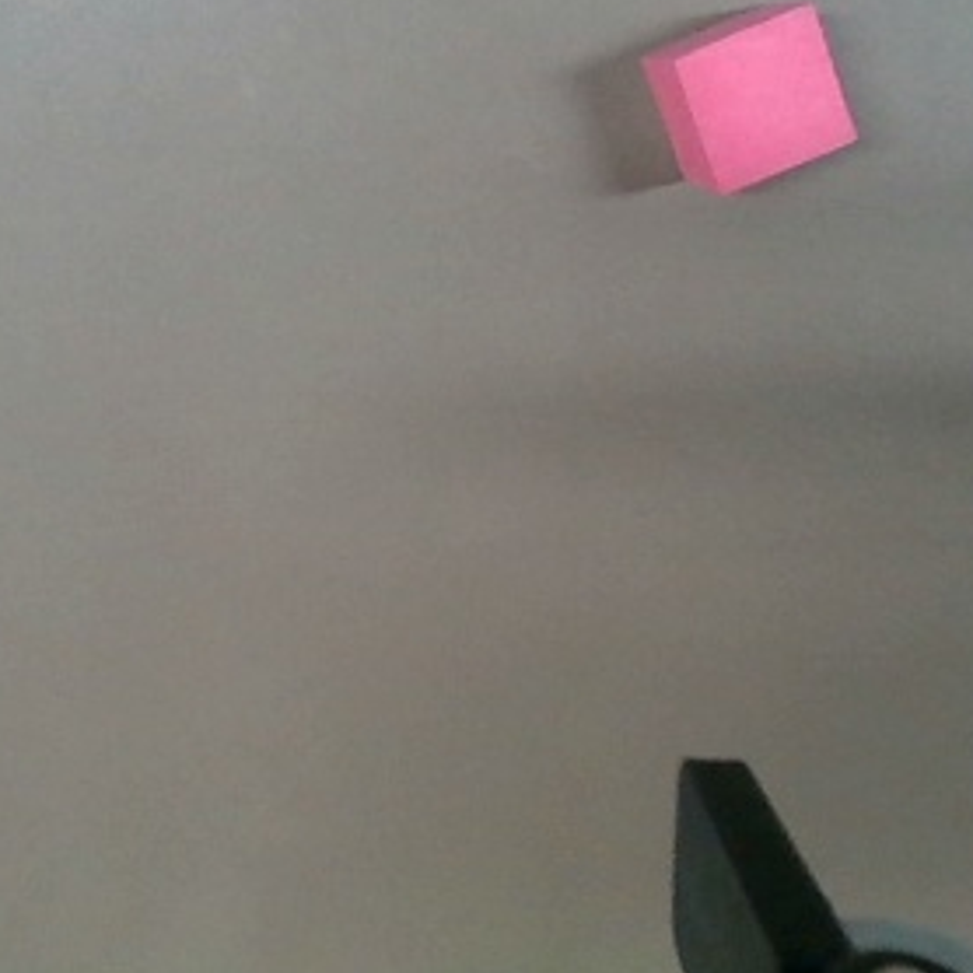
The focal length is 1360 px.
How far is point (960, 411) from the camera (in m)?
0.630
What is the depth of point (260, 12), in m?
0.591
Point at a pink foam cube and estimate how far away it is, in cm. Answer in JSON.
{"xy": [747, 89], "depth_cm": 53.8}
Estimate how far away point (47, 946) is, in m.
0.695
